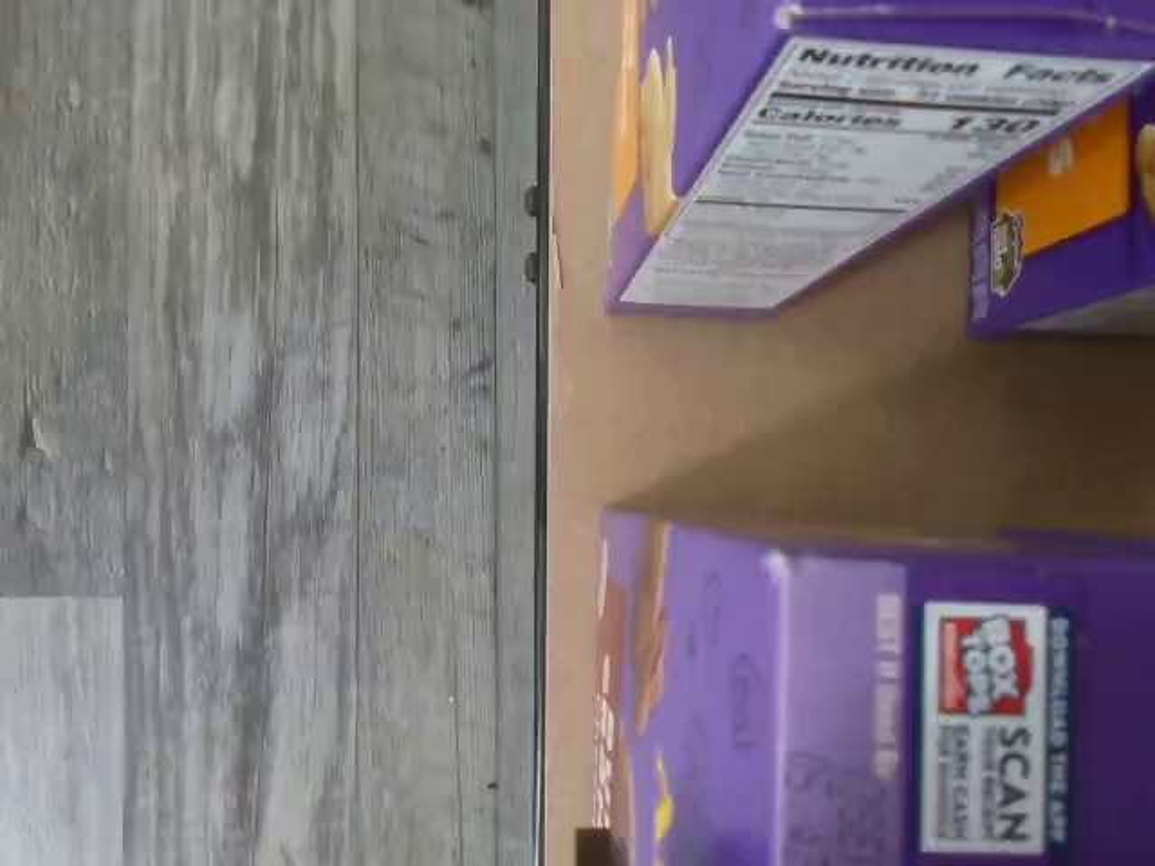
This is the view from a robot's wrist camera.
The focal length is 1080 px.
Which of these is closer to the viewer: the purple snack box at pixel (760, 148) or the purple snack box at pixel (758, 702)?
The purple snack box at pixel (758, 702).
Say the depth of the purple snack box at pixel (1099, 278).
24.9 centimeters.
